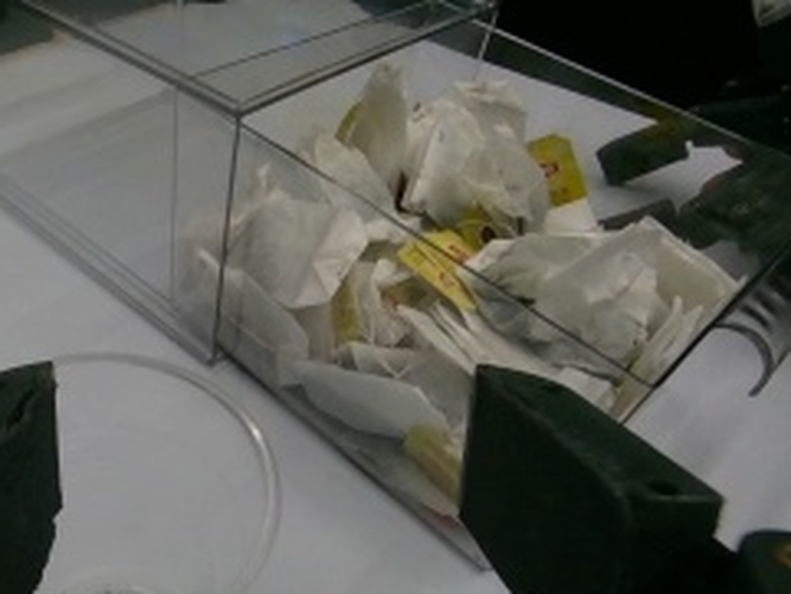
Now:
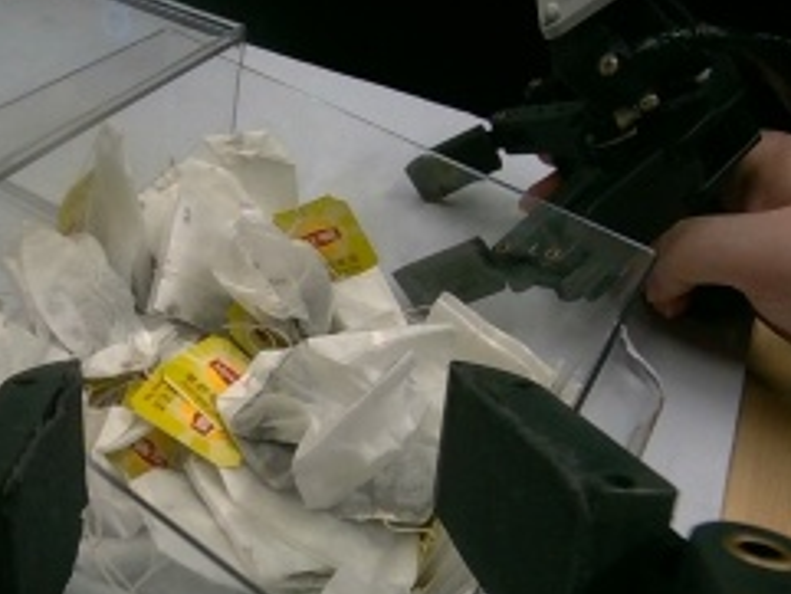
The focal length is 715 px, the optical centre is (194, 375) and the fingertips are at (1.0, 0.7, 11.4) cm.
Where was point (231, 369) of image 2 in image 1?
[464, 253]
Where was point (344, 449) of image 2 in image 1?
[574, 285]
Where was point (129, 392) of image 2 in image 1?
[392, 251]
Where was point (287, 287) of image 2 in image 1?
[519, 193]
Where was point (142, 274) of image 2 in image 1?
[395, 181]
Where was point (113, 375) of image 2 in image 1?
[379, 241]
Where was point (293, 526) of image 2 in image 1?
[516, 358]
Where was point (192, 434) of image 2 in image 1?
[440, 284]
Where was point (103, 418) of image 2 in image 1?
[373, 265]
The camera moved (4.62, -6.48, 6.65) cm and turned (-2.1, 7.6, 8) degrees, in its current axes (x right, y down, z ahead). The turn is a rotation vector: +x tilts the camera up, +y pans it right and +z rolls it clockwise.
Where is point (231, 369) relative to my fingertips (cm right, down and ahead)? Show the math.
In image 1: (464, 253)
Lens distortion: small
Corrected for the turn = (464, 253) rotated by (2.1, -7.6, -8) degrees = (342, 202)
Shift in y = 202 - 369 = -167 px
Pixels from centre = 202 - 375 = -173 px
Depth = (focal length * move down - pixels from centre * move ahead) / shift = (715 * (-6.48) - (-173) * 6.65) / (-167) = (-4633.2 - (-1150.45)) / (-167) = -3482.75 / (-167) = 20.9 cm
Right of the camera = (x - centre x) * depth / focal length = (231 - 194) * 20.9 / 715 = 1.1 cm
Down from the camera = (y - centre y) * depth / focal length = (369 - 375) * 20.9 / 715 = -0.2 cm
From the fingertips = (right, down, depth) - fingertips = (1.1, -0.2, 20.9) - (1.0, 0.7, 11.4) = (0.1, -0.9, 9.5) cm
If I closed now, would that point be between the fingertips? no
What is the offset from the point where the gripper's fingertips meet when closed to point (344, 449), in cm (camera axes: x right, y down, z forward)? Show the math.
In image 1: (574, 285)
Lens distortion: small
Corrected for the turn = (574, 285) rotated by (2.1, -7.6, -8) degrees = (445, 221)
Shift in y = 221 - 449 = -228 px
Pixels from centre = 221 - 375 = -154 px
Depth = (focal length * move down - pixels from centre * move ahead) / shift = (715 * (-6.48) - (-154) * 6.65) / (-228) = (-4633.2 - (-1024.1)) / (-228) = -3609.1 / (-228) = 15.8 cm
Right of the camera = (x - centre x) * depth / focal length = (344 - 194) * 15.8 / 715 = 3.3 cm
Down from the camera = (y - centre y) * depth / focal length = (449 - 375) * 15.8 / 715 = 1.6 cm
From the fingertips = (right, down, depth) - fingertips = (3.3, 1.6, 15.8) - (1.0, 0.7, 11.4) = (2.3, 0.9, 4.4) cm
If I closed now, would that point be between the fingertips? no
